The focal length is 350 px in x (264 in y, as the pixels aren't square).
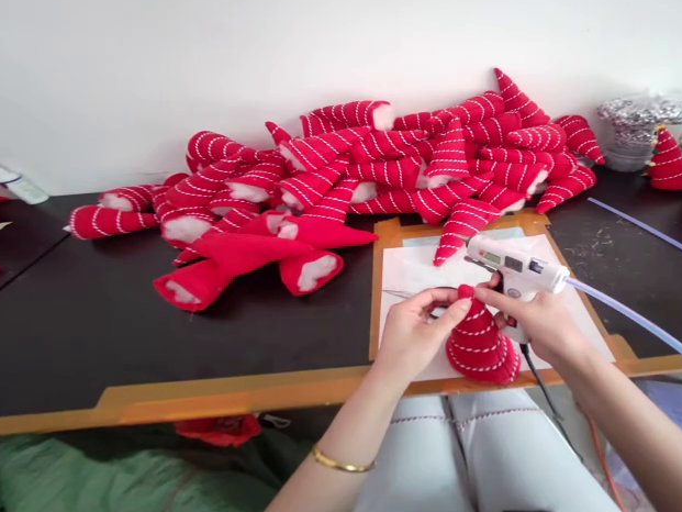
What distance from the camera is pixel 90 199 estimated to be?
1.07m

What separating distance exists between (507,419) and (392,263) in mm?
336

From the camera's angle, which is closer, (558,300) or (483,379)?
(558,300)

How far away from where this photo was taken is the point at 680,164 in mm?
475

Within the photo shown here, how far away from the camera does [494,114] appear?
1.810ft

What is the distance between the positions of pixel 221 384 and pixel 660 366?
512 millimetres

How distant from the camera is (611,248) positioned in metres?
0.47

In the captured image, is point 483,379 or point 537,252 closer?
point 483,379

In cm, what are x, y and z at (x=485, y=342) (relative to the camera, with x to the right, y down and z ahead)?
(15.4, 12.3, 37.2)

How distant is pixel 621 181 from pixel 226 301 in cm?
79.5

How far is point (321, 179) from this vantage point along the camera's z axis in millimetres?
622

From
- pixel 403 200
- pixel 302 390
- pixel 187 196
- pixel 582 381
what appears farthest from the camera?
pixel 187 196

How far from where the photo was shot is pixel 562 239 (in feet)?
1.68

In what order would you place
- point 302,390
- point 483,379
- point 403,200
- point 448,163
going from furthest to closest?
point 403,200, point 448,163, point 302,390, point 483,379

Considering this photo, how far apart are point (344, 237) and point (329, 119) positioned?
0.32 meters

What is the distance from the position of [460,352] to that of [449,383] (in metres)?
0.05

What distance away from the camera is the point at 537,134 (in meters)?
0.51

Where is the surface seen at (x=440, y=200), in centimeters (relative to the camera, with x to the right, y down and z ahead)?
(16.7, -12.5, 56.8)

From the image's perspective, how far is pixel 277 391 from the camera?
1.570 ft

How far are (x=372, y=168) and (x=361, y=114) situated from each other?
0.425 ft

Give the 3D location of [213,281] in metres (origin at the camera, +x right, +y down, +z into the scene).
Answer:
(-0.169, 0.040, 0.585)

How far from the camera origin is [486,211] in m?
0.54
